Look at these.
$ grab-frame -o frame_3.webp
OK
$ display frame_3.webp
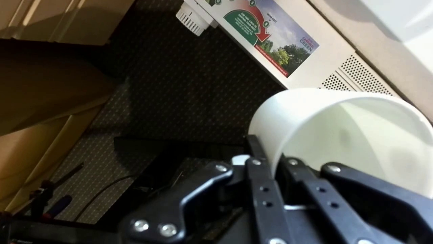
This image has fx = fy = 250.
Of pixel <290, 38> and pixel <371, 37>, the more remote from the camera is pixel <290, 38>.
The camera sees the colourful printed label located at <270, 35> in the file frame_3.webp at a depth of 17.3 inches.
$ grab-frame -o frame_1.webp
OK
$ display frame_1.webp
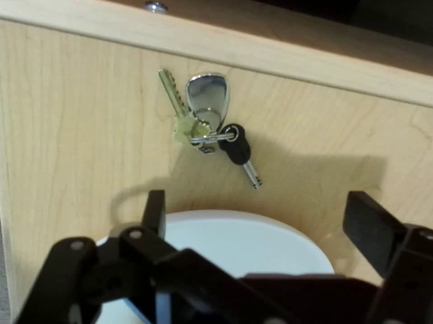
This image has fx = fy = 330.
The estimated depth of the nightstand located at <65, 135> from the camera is 8.0 inches.
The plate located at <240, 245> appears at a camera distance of 10.8 inches.
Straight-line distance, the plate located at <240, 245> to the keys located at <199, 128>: 4.5 inches.
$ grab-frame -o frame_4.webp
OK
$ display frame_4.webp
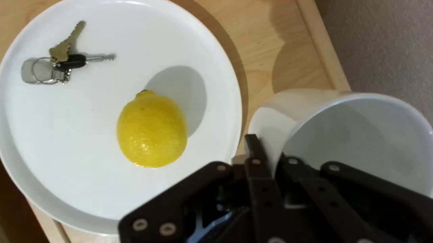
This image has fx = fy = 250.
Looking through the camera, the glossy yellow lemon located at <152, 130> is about 8.6 inches away.
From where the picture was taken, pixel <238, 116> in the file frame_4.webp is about 10.8 inches away.
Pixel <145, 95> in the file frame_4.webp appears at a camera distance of 9.2 inches.
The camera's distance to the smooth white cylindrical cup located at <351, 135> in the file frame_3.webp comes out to 7.3 inches.
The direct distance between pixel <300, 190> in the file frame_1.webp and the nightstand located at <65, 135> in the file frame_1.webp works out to 6.8 inches.
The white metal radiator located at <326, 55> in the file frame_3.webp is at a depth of 17.1 inches.
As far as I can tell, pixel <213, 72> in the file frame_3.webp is 42.9 inches from the camera.
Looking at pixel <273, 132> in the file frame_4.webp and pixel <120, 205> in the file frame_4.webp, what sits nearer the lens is pixel <273, 132> in the file frame_4.webp.
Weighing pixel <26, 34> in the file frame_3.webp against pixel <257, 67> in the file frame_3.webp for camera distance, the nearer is pixel <26, 34> in the file frame_3.webp.
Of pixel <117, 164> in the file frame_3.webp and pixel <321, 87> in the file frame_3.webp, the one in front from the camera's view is pixel <321, 87> in the file frame_3.webp.
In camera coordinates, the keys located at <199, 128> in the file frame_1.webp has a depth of 8.3 inches.
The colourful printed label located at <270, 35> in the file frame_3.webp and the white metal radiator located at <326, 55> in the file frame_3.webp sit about 4.1 inches from each other.
